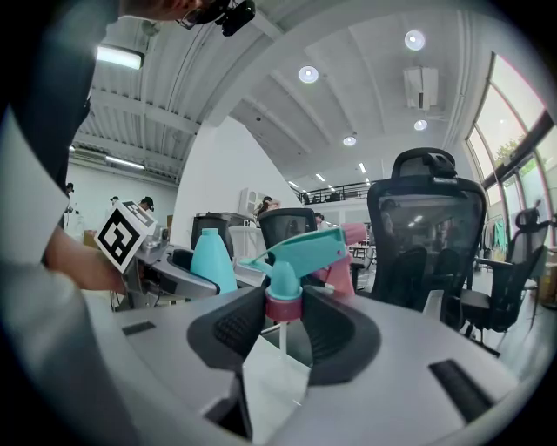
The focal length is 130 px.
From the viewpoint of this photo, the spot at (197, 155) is 143.2 cm away.
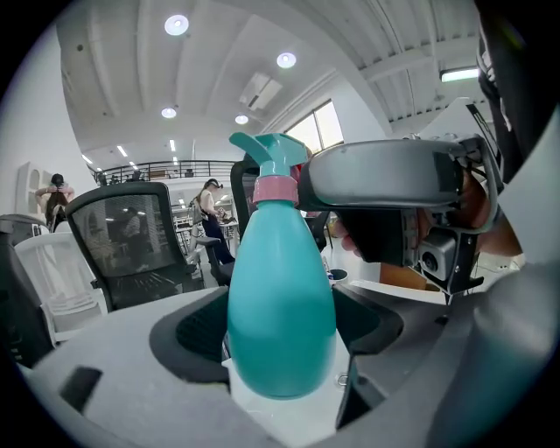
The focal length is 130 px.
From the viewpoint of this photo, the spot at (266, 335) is 6.9 cm away.
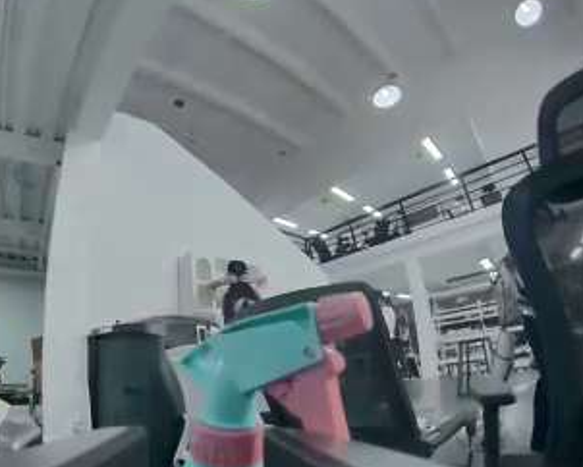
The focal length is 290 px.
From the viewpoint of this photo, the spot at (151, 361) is 110.3 cm away.
